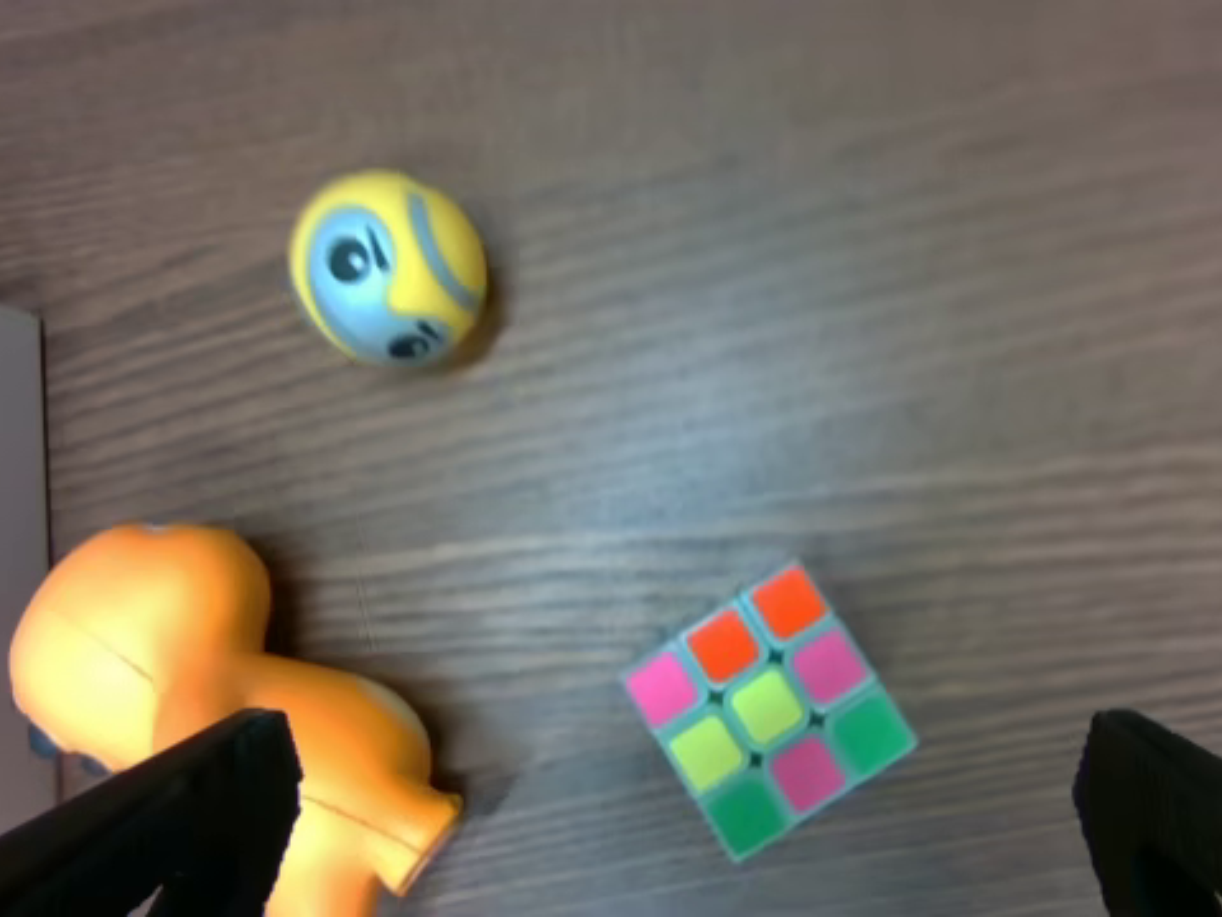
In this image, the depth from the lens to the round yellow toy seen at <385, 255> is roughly 9.1 in.
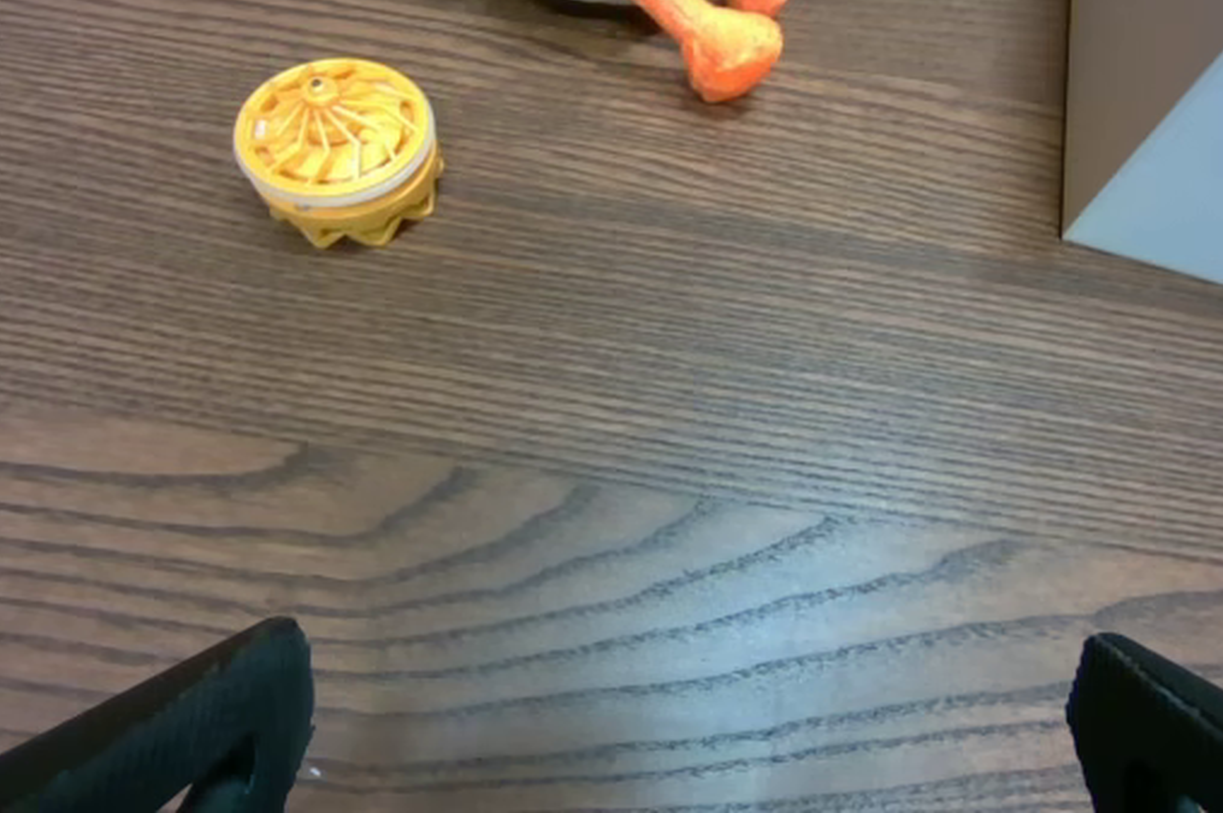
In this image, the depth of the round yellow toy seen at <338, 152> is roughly 7.9 in.
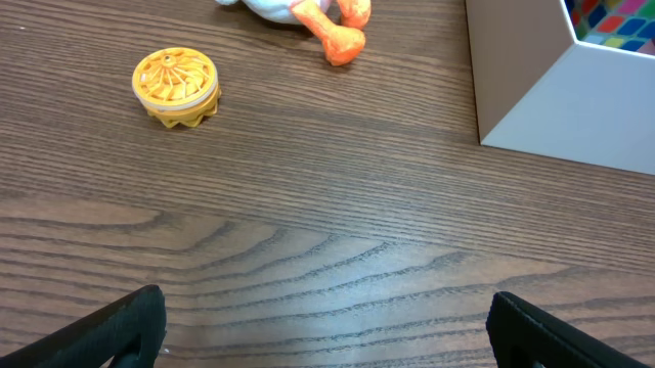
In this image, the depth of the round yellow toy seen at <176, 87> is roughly 7.9 in.
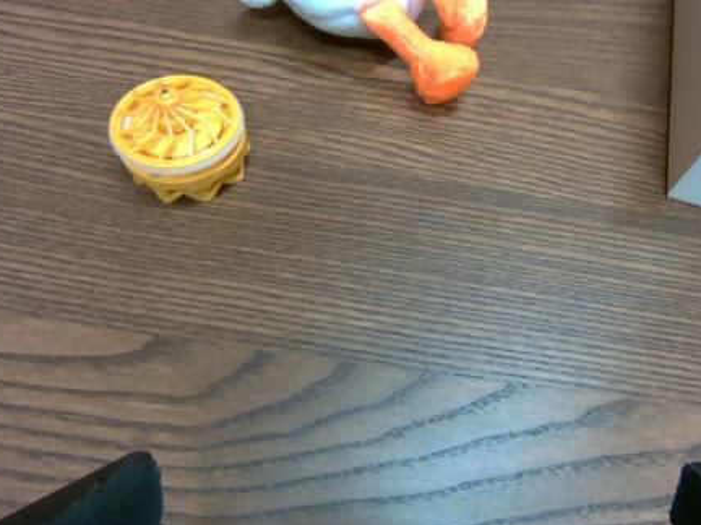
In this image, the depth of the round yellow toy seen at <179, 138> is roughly 7.9 in.
